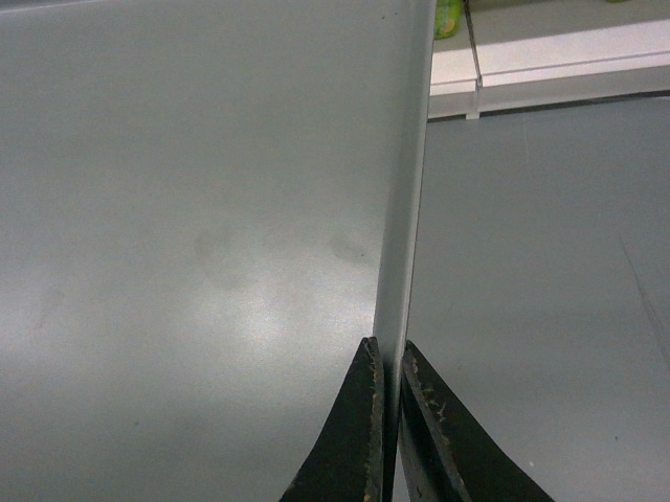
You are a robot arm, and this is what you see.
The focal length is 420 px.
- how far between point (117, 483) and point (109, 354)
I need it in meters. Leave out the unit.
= 0.035
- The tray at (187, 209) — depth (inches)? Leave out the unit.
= 5.2
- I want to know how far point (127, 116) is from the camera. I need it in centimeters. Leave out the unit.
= 15.3
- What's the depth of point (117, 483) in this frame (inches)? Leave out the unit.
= 4.5
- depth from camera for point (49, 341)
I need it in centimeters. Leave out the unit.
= 12.4
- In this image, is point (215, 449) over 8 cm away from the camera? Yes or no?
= Yes.
